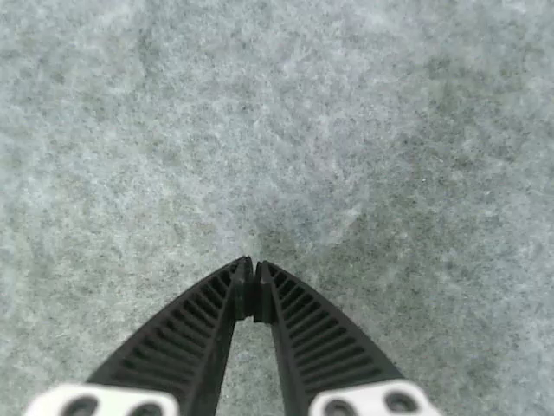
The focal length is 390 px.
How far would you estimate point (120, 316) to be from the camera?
13.5 cm

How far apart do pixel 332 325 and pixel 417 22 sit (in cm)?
11.4

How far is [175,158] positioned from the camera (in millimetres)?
141

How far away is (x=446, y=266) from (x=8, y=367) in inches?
6.09

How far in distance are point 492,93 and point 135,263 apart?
14.1 cm

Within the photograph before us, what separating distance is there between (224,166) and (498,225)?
9.8 centimetres

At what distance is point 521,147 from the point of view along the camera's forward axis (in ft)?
0.46

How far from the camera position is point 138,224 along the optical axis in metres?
0.14

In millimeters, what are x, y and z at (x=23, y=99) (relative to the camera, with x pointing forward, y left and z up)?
(144, 97, 41)

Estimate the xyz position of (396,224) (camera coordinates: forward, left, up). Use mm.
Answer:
(137, -39, -5)

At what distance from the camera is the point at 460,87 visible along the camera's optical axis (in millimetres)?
142

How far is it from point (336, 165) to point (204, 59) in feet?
0.20

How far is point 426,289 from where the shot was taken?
0.440 ft

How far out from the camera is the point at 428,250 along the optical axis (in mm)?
136

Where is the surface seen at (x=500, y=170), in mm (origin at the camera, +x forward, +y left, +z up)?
(139, -76, 14)

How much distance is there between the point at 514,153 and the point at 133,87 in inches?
5.50

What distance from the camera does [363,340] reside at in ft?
0.30

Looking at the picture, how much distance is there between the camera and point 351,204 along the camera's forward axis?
13.8cm
